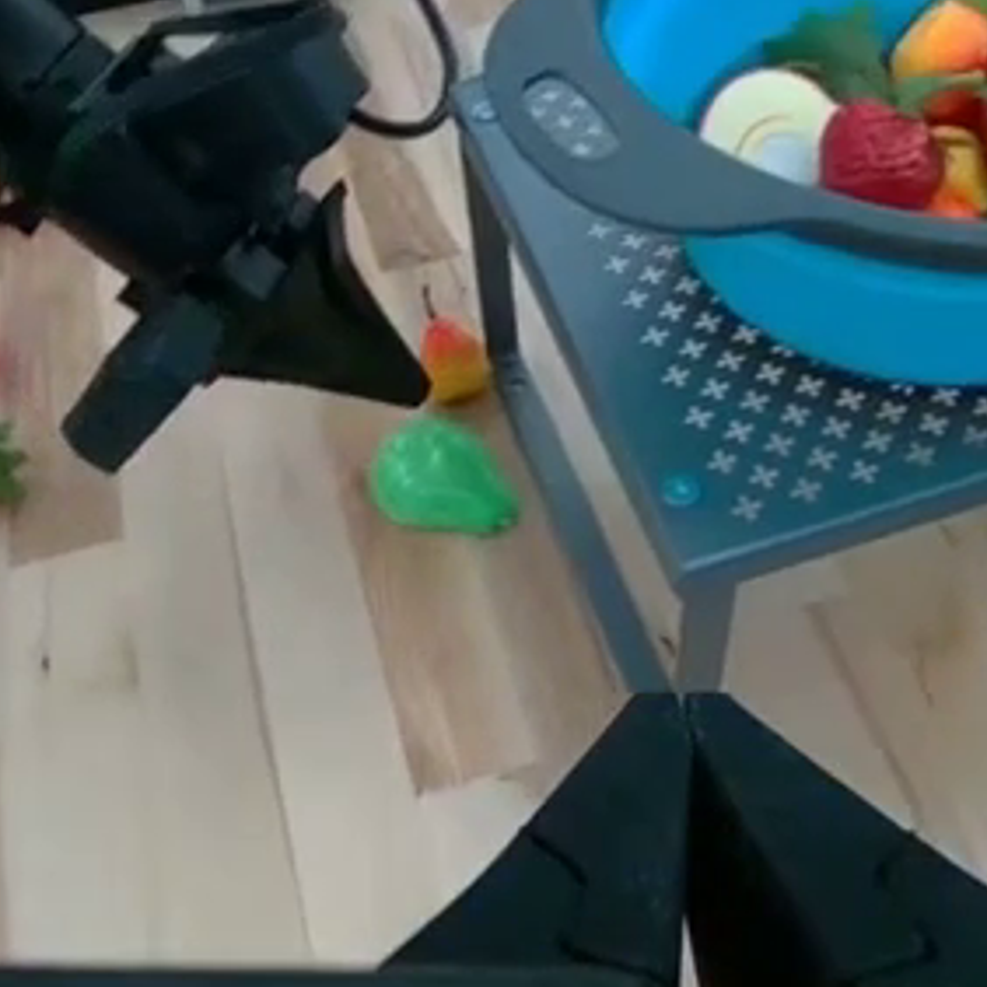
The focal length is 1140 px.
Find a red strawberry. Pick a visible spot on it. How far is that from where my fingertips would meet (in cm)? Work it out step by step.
Where the fingertips would meet: at (687, 736), depth ~ 10.9 cm
Red strawberry: at (876, 148), depth ~ 28.3 cm
Forward = object depth - fingertip depth = 28.3 - 10.9 = 17.4 cm
Right of the fingertips ~ 6.4 cm
Down from the fingertips ~ -11.7 cm
Straight-line distance = sqrt(forward**2 + right**2 + down**2) = sqrt(17.4**2 + 6.4**2 + (-11.7)**2) = 21.9 cm
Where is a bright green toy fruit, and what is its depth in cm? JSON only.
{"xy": [442, 481], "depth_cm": 44.6}
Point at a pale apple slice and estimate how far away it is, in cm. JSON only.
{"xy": [771, 113], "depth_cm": 32.3}
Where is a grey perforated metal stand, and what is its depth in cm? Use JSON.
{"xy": [925, 400], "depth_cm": 30.3}
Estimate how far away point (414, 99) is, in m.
0.616
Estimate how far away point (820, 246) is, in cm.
24.1
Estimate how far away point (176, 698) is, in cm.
41.4
